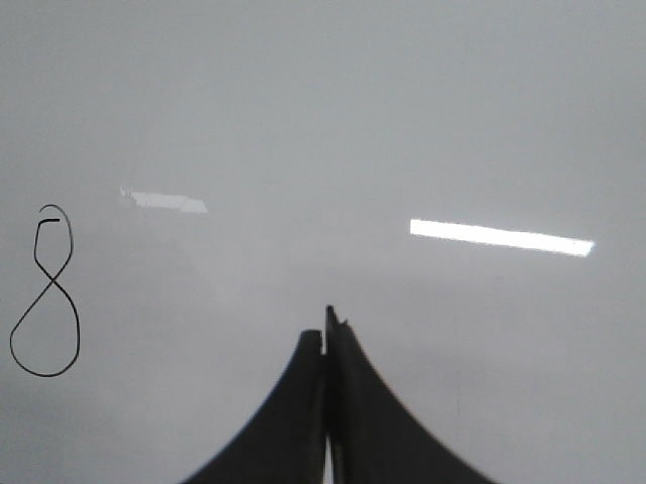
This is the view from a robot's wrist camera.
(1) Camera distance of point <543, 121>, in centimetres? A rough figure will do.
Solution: The camera is 35 centimeters from point <543, 121>.
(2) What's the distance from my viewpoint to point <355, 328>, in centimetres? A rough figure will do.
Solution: It's 37 centimeters away.
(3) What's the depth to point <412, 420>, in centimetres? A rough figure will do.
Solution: Estimated at 8 centimeters.
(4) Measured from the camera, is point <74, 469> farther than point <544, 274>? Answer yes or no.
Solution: Yes.
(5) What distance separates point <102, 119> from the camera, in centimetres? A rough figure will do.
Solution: It's 44 centimeters away.
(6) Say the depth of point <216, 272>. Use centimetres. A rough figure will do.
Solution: Around 41 centimeters.
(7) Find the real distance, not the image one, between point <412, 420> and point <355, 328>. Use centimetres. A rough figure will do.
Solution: About 30 centimeters apart.
